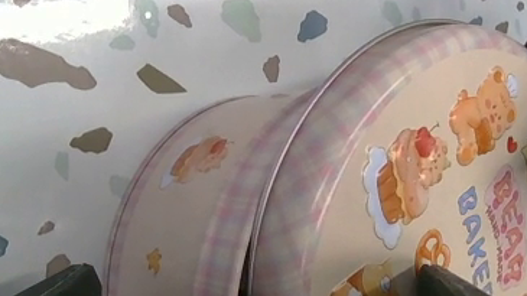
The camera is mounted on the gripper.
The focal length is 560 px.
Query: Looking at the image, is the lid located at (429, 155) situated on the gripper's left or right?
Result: Right
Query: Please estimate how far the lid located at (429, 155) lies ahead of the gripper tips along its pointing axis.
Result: 21 millimeters
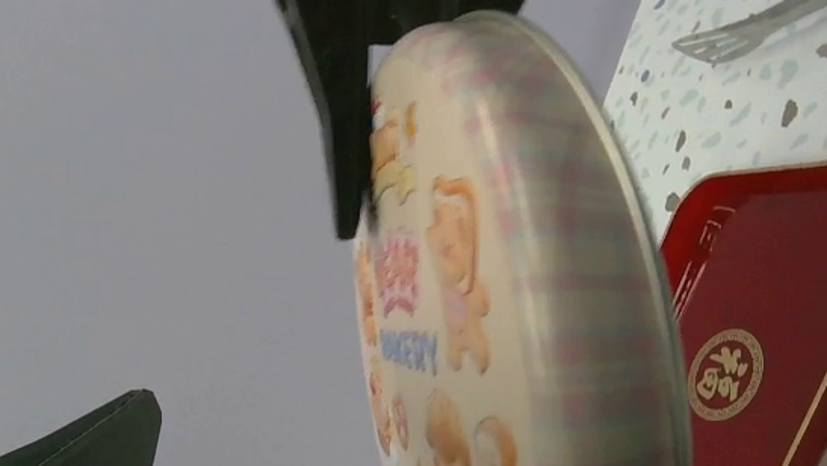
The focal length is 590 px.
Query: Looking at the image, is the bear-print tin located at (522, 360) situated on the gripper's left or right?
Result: Right
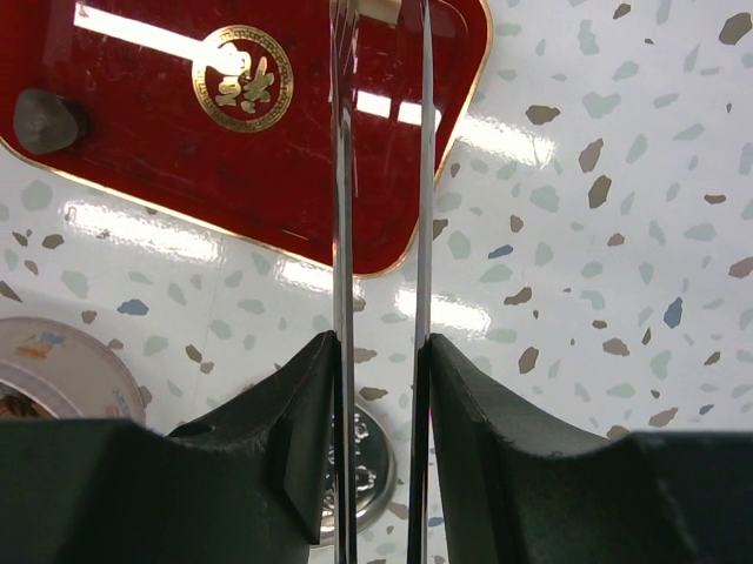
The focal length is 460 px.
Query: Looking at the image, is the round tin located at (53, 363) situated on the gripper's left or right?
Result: Left
